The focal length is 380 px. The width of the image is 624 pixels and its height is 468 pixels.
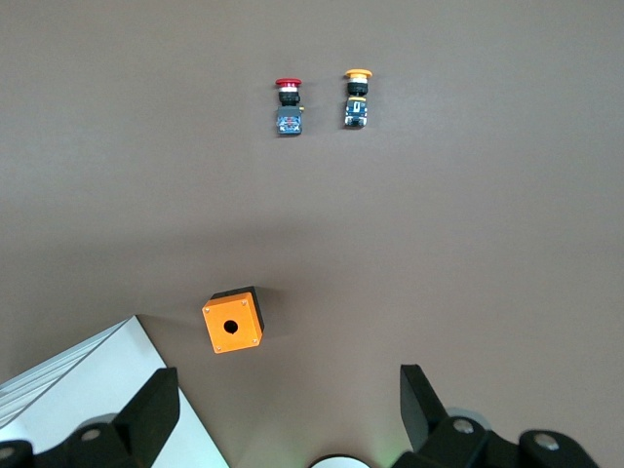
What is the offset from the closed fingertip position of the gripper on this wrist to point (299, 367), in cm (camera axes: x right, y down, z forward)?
(-1.4, 16.8, 48.8)

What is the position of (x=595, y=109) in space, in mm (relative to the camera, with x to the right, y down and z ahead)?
(423, -190, 562)

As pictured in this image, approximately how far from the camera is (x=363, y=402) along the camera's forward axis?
26.08 inches

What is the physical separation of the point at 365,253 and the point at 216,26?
408 mm

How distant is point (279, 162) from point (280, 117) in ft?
0.23

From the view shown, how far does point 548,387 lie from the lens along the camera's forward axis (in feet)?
2.14

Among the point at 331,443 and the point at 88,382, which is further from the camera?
the point at 331,443

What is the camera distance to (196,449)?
0.62 m

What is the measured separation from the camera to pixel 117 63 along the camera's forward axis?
56.1 centimetres

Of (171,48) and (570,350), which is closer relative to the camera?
(171,48)

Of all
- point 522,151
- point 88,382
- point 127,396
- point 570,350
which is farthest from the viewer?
point 570,350

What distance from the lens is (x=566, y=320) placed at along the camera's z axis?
627mm

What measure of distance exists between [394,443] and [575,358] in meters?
0.35

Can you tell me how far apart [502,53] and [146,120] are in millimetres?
543

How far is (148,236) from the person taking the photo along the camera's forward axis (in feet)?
2.00

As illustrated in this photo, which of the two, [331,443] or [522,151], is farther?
[331,443]

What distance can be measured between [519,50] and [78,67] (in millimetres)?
657

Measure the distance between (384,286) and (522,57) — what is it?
40.1cm

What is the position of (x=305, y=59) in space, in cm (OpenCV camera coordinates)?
(-1.3, -26.0, 55.7)

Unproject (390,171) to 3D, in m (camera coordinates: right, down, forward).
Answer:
(0.118, -0.100, 0.586)

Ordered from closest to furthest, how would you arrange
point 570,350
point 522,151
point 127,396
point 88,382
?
point 88,382 → point 127,396 → point 522,151 → point 570,350

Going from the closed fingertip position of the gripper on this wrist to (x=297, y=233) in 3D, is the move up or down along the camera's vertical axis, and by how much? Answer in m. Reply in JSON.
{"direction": "up", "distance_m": 0.063}

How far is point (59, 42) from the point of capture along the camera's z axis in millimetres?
557

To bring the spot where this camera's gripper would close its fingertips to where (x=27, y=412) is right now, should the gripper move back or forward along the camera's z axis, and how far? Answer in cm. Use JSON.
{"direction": "forward", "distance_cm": 21.4}

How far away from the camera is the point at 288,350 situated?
0.65 meters

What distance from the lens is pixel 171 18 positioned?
0.55m

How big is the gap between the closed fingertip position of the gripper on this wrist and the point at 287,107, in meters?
0.45
